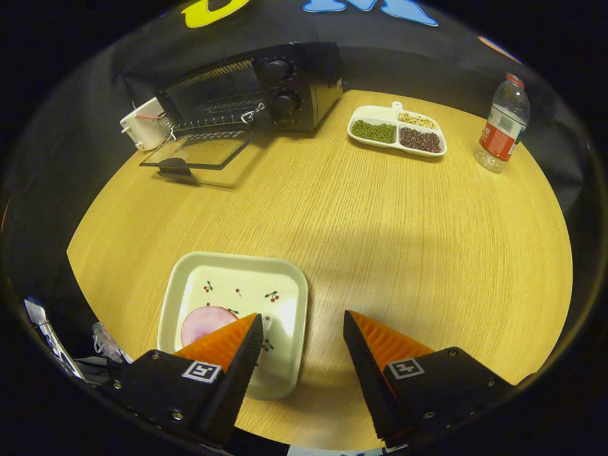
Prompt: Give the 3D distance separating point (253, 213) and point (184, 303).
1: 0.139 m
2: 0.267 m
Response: 1

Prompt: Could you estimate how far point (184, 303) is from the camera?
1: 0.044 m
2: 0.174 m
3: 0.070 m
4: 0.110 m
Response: 2

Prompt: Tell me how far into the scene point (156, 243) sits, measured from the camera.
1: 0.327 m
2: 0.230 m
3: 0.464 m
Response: 2

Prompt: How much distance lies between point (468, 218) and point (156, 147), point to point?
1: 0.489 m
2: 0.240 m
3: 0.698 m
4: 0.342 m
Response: 3

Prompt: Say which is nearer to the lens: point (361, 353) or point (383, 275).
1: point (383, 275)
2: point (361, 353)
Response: 2

